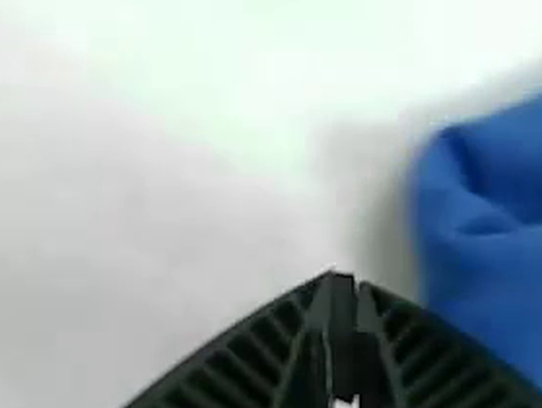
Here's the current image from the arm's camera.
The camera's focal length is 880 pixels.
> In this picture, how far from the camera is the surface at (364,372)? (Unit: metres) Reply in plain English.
Seen from the camera, the surface at (364,372) lies at a depth of 0.117 meters.
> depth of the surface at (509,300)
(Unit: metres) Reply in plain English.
The surface at (509,300) sits 0.130 meters from the camera.
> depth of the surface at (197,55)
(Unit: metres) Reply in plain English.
The estimated depth of the surface at (197,55) from the camera is 0.130 meters.
